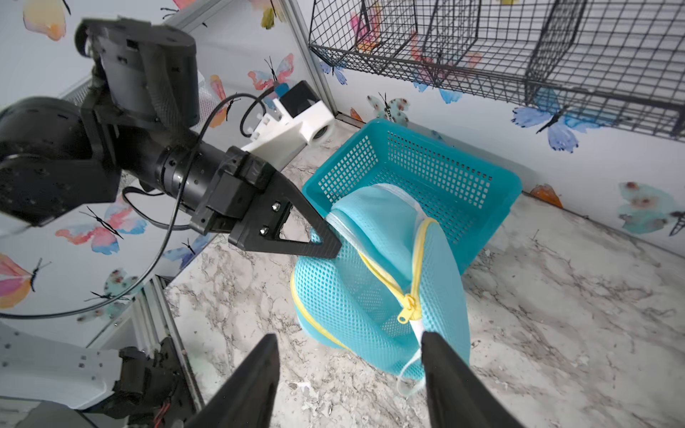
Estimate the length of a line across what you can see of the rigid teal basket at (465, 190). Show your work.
Real span: about 35.5 cm
Opposite edges: (329, 157), (498, 226)
Apparent span = sqrt((498 - 329)^2 + (226 - 157)^2) = 183 px
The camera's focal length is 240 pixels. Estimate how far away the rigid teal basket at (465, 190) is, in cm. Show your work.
Depth = focal length * real span / apparent span = 240 * 35.5 / 183 = 46.6 cm
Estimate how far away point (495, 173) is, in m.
0.419
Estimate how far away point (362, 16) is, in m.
0.483
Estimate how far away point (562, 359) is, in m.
0.345
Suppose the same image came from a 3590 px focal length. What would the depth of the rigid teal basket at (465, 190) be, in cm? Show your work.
Depth = focal length * real span / apparent span = 3590 * 35.5 / 183 = 696.4 cm
